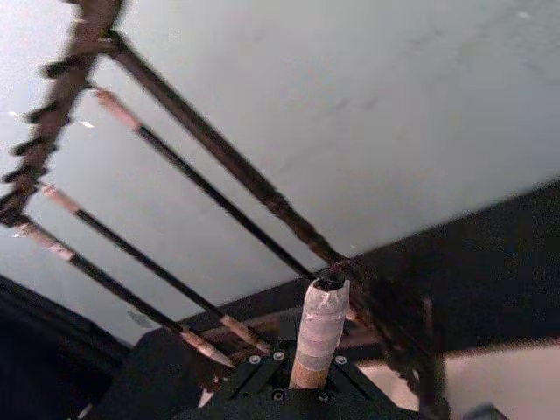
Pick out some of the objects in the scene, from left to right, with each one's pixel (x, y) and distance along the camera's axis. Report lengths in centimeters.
black rod: [26, 227]; 30.7 cm
black rod: [58, 196]; 25.6 cm
black rod: [108, 100]; 18.1 cm
black rod: [115, 45]; 17.2 cm

